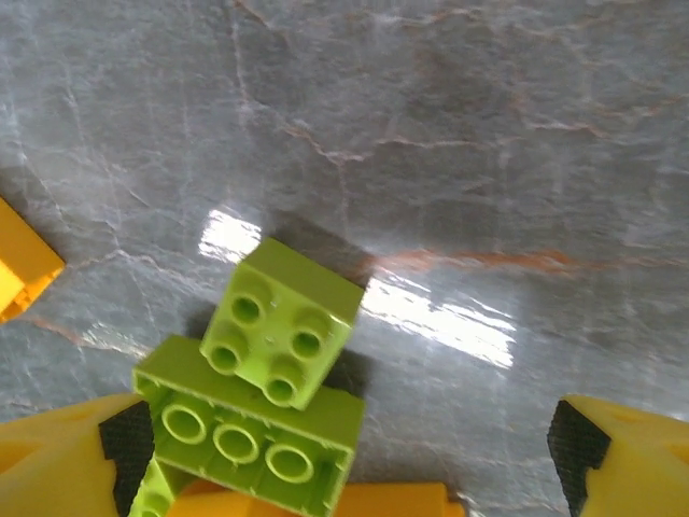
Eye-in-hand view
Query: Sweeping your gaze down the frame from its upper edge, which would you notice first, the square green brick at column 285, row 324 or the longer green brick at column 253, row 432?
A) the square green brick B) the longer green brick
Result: A
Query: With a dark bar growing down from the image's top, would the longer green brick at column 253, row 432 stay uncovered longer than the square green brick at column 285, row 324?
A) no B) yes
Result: B
